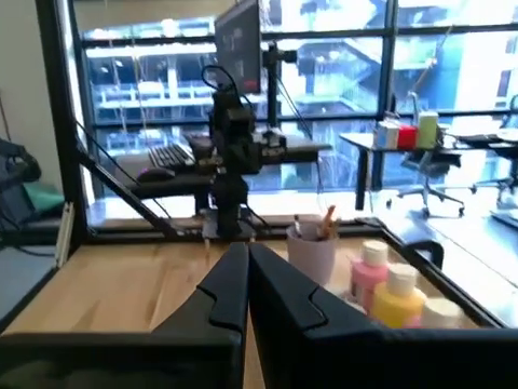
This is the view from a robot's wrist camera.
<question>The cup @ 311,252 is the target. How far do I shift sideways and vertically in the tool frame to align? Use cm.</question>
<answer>12.5 right / 20.6 down</answer>
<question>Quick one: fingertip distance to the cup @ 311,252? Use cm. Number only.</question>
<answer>43.2</answer>
